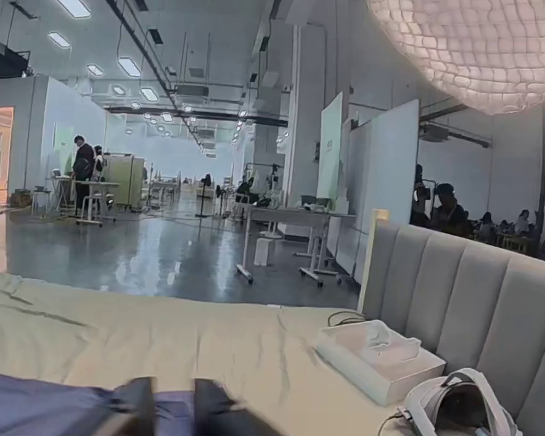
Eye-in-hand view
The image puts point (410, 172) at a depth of 9.2 feet.
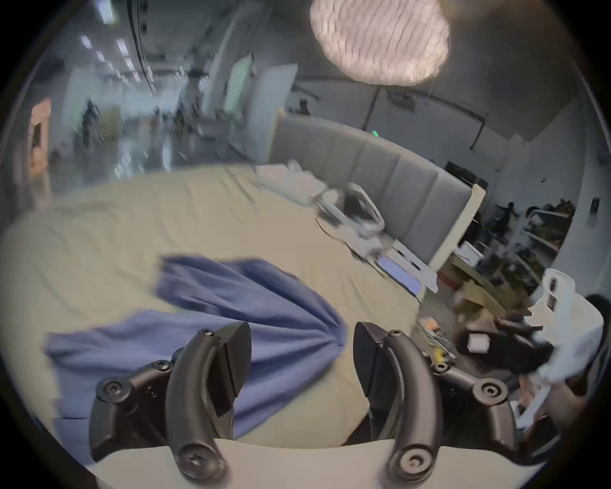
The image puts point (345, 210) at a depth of 2.3 feet.
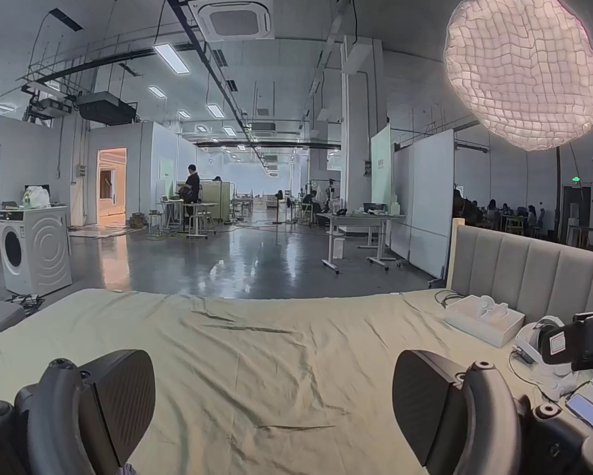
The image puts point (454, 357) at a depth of 2.3 feet.
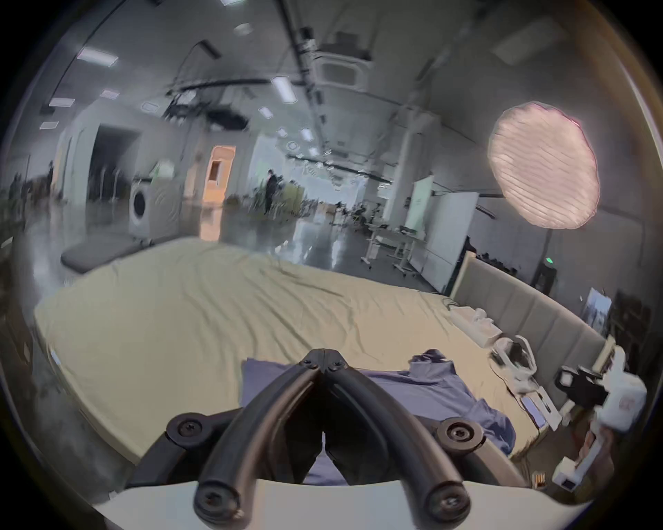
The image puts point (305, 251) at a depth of 11.2 feet.
